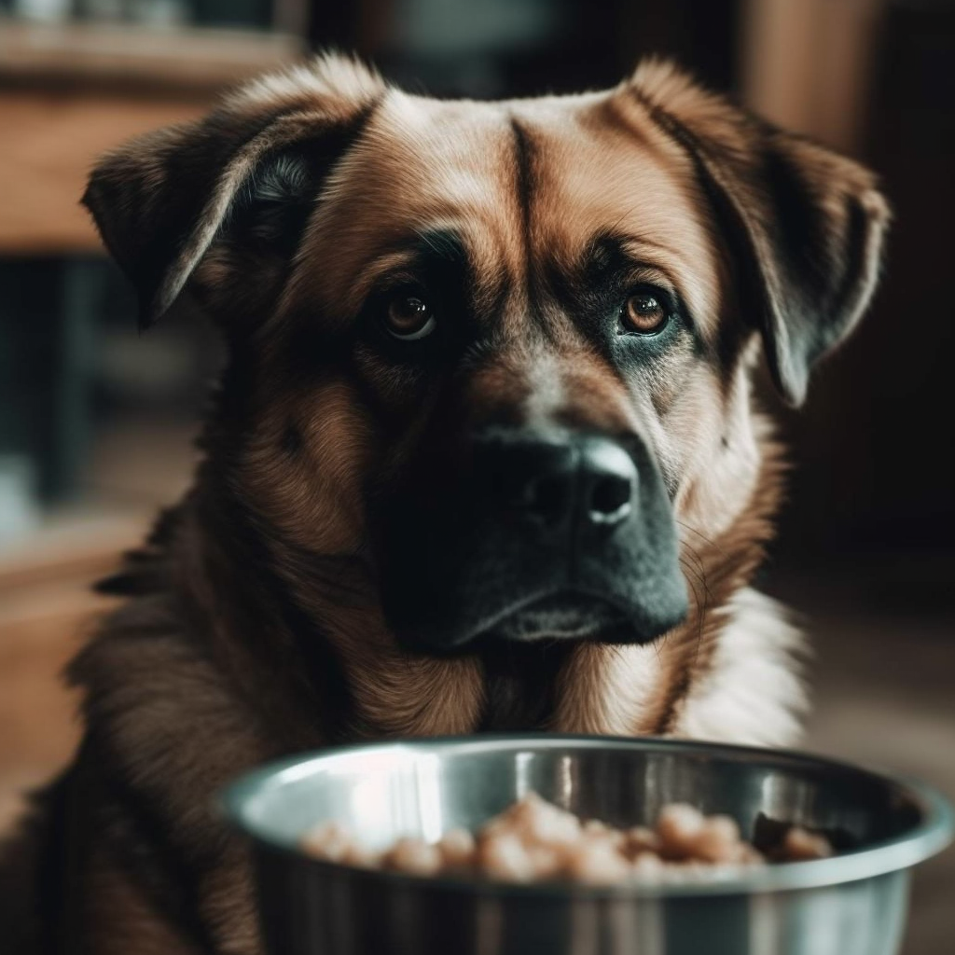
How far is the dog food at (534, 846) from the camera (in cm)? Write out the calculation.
Opposite edges: (317, 830), (832, 850)
Physical size: about 13.4 cm
Apparent size = sqrt((832 - 317)^2 + (850 - 830)^2) = 515 px
Focal length: about 2600 px
Distance = focal length * physical size / apparent size = 2600 * 13.4 / 515 = 67.7 cm
